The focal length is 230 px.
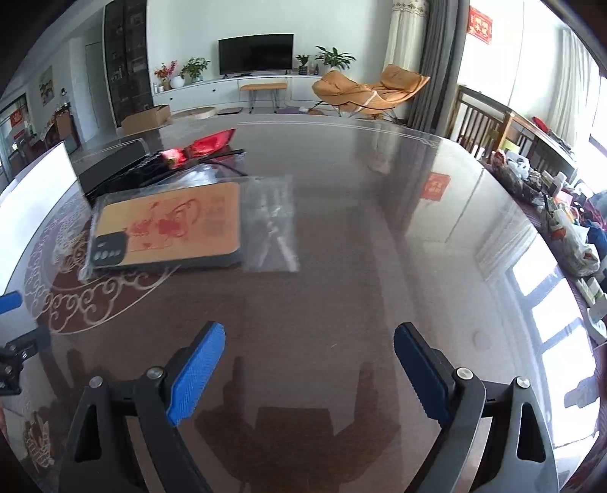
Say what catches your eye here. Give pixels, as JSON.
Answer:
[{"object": "clear bag", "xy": [167, 228]}]

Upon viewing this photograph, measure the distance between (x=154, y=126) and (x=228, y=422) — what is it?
3026mm

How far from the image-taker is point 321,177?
0.272 m

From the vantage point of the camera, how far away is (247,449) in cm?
9.6

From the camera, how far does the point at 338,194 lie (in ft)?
0.818

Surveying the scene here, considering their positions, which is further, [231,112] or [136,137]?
[231,112]

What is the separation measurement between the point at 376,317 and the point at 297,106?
2707 mm

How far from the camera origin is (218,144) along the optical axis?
0.287 metres

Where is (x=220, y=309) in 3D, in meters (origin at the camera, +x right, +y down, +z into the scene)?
(-0.061, 0.034, 0.154)

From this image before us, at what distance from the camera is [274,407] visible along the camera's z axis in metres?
0.115

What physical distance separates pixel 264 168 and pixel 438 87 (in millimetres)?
2360

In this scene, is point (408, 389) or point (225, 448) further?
point (408, 389)

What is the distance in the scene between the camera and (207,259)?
0.169 m

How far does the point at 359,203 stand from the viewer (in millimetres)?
241

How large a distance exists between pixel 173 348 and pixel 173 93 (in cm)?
316.1

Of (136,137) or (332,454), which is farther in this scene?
(136,137)

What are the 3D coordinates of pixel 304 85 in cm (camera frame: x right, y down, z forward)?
(-2.7, -191.2, 203.4)

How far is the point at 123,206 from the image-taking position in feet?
0.578
